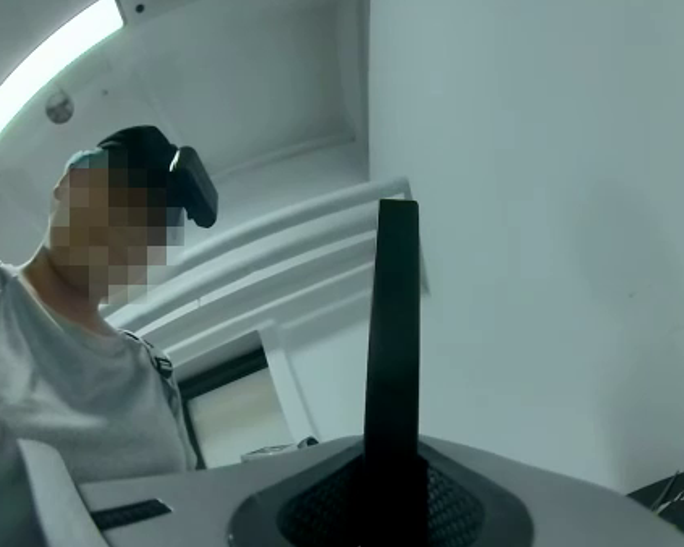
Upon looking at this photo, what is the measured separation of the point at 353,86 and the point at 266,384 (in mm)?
2140

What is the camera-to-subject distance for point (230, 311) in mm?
1546

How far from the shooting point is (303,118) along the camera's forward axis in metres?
1.93

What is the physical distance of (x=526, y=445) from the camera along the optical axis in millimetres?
739

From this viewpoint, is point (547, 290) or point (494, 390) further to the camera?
point (494, 390)

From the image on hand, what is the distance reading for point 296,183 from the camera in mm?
1888

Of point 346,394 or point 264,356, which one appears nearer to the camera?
point 346,394

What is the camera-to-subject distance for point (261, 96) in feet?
5.59

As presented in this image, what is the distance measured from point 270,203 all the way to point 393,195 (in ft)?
3.31

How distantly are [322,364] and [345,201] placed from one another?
2.809ft

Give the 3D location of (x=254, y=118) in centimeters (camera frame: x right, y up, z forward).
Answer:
(-71.6, 121.4, 181.9)

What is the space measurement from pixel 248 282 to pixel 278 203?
0.67m

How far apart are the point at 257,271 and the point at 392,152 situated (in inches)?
39.45

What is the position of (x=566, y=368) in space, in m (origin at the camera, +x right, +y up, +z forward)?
(0.645, -0.262, 0.487)

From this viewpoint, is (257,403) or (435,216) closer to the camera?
(435,216)

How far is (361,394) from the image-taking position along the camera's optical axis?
1.18 metres

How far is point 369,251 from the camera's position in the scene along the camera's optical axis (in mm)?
1569

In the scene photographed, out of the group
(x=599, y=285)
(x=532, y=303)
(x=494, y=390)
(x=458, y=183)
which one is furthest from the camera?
(x=494, y=390)

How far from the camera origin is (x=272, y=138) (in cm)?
197.8

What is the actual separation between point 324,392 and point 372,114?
153.3 cm

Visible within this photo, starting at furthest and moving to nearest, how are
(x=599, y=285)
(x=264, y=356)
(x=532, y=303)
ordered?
(x=264, y=356), (x=532, y=303), (x=599, y=285)

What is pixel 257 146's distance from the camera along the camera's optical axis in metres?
1.99

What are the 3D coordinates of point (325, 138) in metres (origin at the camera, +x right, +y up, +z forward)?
(-0.167, 1.150, 2.025)
